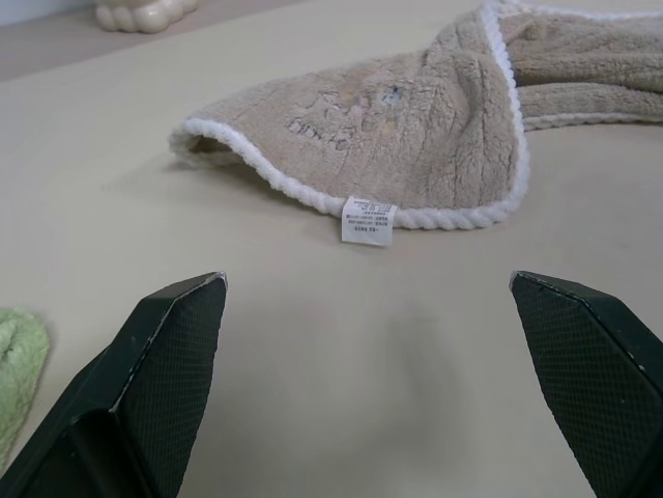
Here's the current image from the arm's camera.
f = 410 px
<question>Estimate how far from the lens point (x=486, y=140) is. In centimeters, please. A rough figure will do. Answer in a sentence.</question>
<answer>It's about 20 centimetres away.</answer>
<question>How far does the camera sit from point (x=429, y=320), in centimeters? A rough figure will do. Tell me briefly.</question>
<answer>15 centimetres, roughly.</answer>
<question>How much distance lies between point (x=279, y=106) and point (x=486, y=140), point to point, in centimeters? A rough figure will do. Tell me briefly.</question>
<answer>About 11 centimetres.</answer>
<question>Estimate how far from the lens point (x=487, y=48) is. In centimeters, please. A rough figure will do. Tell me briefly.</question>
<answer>Somewhere near 24 centimetres.</answer>
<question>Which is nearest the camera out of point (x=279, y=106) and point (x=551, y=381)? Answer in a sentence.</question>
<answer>It's point (x=551, y=381).</answer>
